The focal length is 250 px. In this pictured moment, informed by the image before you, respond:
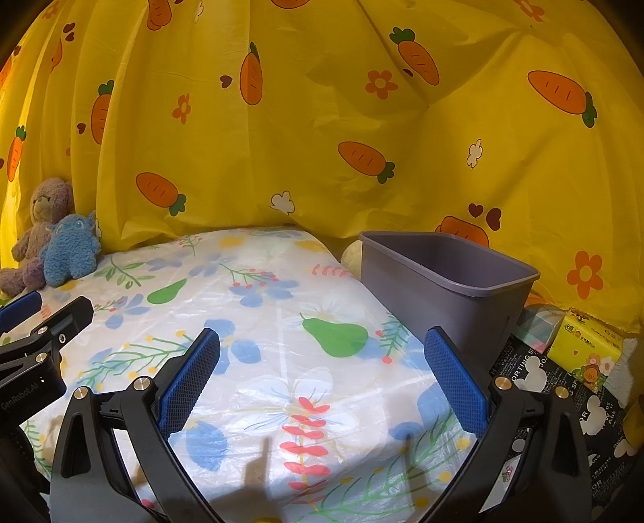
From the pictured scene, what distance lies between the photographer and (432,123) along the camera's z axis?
54.4 cm

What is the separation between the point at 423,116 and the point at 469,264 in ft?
1.42

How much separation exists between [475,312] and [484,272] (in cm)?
22.3

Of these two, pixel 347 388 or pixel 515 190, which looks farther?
pixel 515 190

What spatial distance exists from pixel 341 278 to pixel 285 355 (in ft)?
0.56

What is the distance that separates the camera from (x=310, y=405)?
7.31 inches

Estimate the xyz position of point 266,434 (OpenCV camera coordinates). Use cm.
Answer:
(-4.2, 13.4, 15.8)

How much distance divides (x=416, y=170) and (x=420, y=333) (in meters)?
0.52

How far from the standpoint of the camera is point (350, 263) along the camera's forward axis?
55.6 centimetres

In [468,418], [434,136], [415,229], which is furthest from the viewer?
[415,229]

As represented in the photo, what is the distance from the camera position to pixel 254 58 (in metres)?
0.40

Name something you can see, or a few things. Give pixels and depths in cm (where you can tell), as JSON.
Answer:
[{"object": "grey plastic bin", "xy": [447, 281], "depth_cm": 20.9}, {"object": "yellow tissue pack", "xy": [586, 348]}, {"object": "dark printed cloth", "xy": [554, 381]}, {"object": "flower-print sheet", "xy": [258, 322], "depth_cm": 29.9}]

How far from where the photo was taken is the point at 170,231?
58.7cm

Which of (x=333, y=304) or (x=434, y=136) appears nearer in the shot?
(x=333, y=304)

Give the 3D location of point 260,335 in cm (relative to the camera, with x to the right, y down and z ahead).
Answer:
(-6.9, 8.4, 27.5)

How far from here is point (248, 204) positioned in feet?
1.82

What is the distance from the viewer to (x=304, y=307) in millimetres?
330

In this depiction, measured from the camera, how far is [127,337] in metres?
0.24
